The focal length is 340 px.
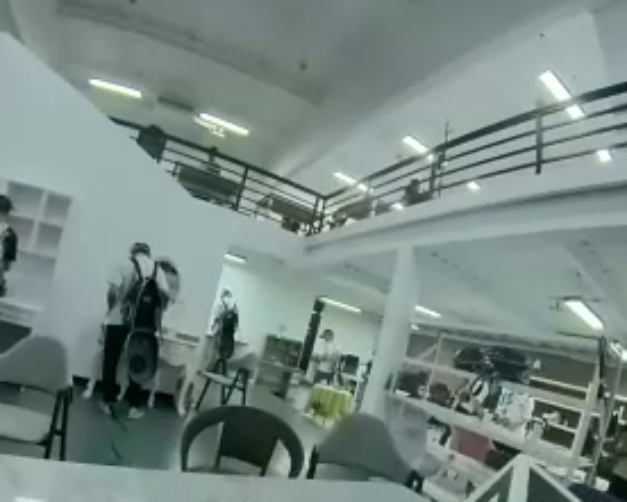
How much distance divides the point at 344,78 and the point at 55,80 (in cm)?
442.8

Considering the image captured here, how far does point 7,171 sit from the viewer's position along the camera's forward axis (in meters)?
2.497

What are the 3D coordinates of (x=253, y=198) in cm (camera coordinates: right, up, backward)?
(-95.9, 87.2, -567.6)

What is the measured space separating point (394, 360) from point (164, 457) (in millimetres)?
2428

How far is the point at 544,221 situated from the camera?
2.557 m

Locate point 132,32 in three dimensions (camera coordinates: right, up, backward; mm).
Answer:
(-2867, 3969, -5246)

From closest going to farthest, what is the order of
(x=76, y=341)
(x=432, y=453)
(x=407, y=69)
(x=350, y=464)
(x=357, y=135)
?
1. (x=350, y=464)
2. (x=432, y=453)
3. (x=76, y=341)
4. (x=407, y=69)
5. (x=357, y=135)

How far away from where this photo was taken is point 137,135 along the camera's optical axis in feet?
16.032

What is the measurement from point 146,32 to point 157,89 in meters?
1.528

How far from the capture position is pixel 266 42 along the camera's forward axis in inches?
213.74

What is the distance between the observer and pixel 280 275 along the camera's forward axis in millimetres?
5573

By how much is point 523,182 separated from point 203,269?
300.7 centimetres

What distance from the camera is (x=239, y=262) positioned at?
5.264 metres

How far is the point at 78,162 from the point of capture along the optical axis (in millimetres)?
2896

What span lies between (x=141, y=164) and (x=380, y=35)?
12.550 ft

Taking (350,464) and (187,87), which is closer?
(350,464)

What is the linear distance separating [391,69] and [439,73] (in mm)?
872

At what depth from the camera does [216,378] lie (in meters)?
3.233

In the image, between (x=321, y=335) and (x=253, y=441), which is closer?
(x=253, y=441)

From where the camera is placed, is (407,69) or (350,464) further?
(407,69)

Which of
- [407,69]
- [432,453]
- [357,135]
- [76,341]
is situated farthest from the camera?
[357,135]

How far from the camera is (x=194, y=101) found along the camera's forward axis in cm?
689.3

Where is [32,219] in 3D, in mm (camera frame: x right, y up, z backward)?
(-2513, 431, -2567)
